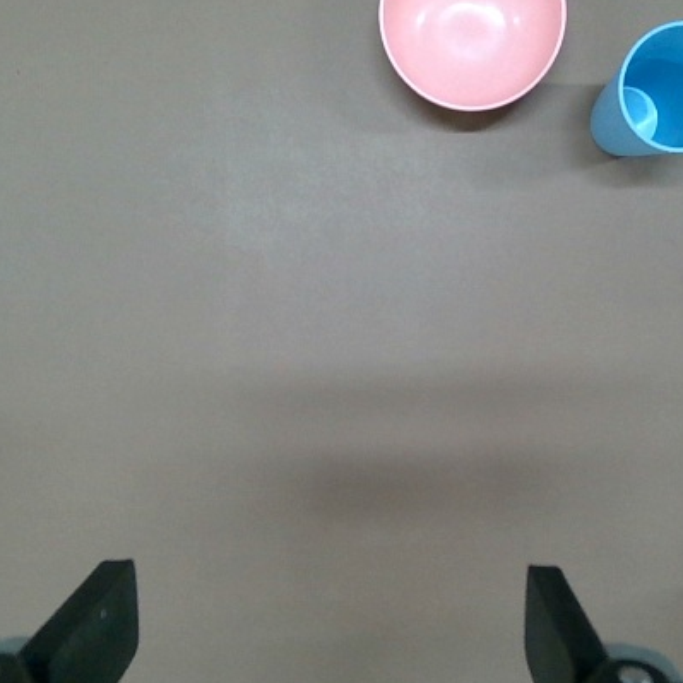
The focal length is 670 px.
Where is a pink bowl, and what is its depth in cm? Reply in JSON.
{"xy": [473, 0], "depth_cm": 50.9}
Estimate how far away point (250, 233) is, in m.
0.545
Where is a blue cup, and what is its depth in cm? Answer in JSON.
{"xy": [675, 95], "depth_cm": 49.8}
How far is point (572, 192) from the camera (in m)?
0.541
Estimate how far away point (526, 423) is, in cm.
56.2
